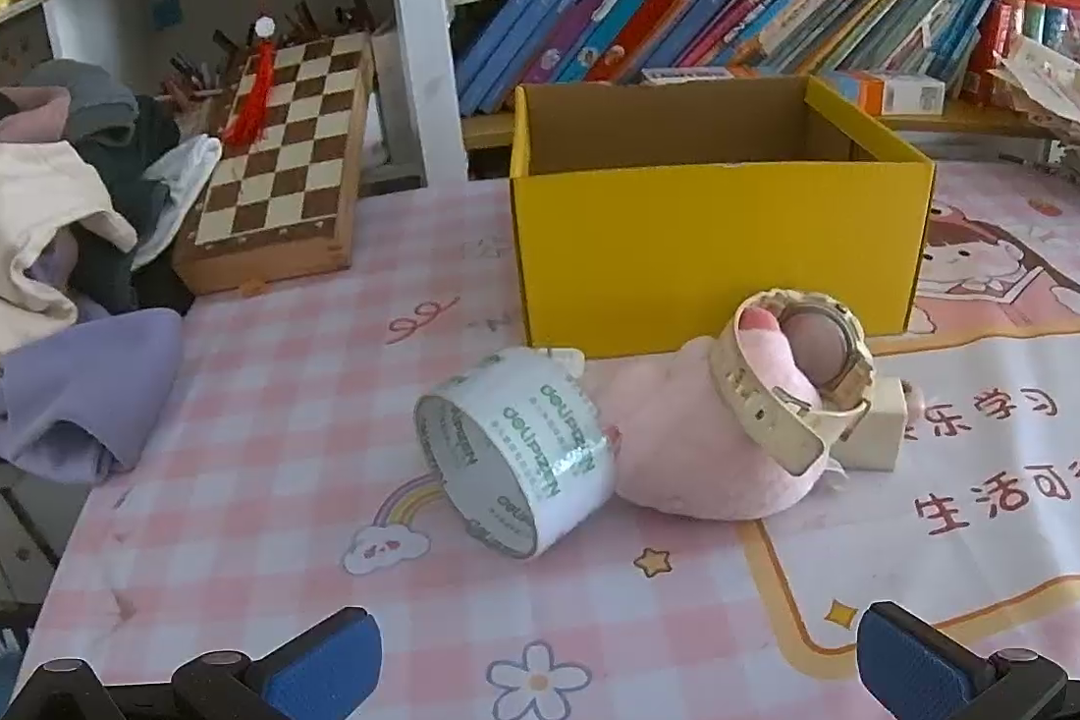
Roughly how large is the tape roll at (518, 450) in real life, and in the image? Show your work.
Real span ≈ 7.6 cm
Edge pixels: (473, 368), (567, 532)
Span in pixels = sqrt((567 - 473)^2 + (532 - 368)^2) = 189 px
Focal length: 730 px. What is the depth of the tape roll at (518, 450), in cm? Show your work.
Depth = focal length * real span / span in pixels = 730 * 7.6 / 189 = 29.4 cm
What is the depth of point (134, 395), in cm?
37.6
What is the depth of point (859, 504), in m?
0.34
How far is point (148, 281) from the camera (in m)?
0.48
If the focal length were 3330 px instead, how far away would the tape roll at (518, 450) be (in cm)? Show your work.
Depth = focal length * real span / span in pixels = 3330 * 7.6 / 189 = 133.9 cm
